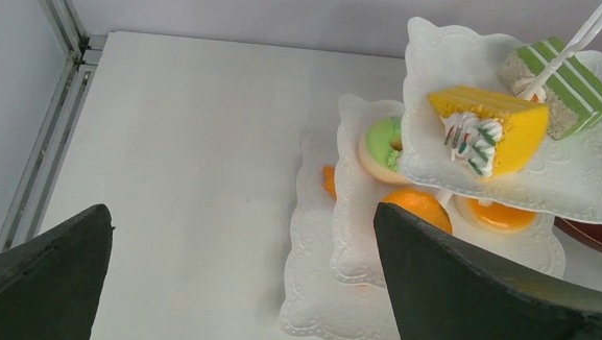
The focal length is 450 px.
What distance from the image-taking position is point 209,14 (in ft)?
2.013

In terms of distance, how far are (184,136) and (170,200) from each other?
3.63 inches

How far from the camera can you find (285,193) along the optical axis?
1.820ft

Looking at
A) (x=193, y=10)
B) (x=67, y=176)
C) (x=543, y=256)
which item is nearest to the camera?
(x=543, y=256)

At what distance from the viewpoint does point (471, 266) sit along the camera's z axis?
3.74 inches

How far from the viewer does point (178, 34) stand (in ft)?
2.131

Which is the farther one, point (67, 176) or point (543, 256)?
point (67, 176)

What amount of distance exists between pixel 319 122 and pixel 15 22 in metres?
0.406

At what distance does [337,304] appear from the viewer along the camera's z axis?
1.621 ft

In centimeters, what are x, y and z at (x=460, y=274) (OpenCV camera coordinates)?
(3.2, 2.1, 9.6)

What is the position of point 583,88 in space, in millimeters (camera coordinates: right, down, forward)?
(181, -53, 309)

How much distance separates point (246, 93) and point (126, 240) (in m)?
0.254

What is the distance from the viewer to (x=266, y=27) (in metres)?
0.635

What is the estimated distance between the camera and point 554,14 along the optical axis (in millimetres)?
606

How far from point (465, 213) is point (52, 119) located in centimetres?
54.8

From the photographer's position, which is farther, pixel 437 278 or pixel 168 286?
pixel 168 286

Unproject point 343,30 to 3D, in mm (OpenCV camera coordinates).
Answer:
(58, -196, 637)

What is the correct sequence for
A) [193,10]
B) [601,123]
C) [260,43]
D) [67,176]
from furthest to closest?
[260,43] > [193,10] > [67,176] > [601,123]

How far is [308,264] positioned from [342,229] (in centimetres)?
13.6

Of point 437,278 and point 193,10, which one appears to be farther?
point 193,10

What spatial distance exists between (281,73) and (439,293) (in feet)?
1.844

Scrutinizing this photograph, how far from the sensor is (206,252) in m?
0.507

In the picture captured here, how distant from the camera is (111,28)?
64.1cm
